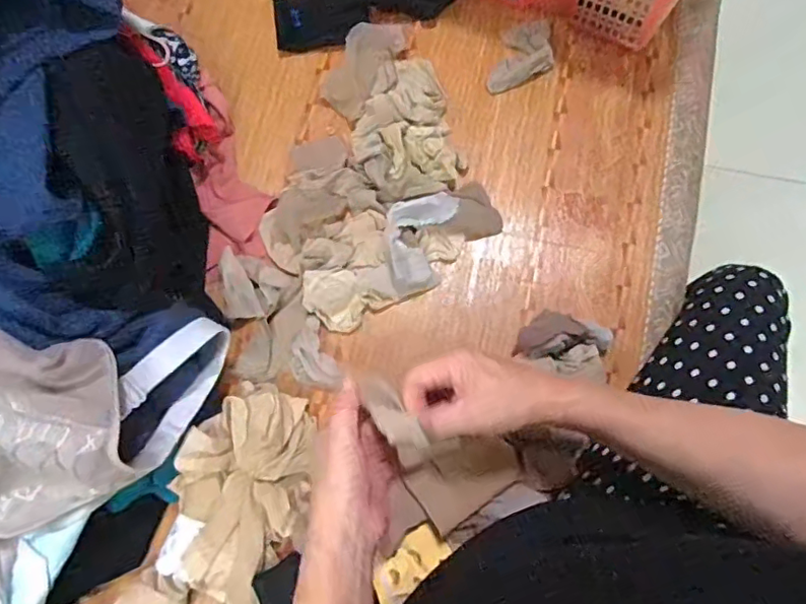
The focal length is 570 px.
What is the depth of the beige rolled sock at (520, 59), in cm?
69.1
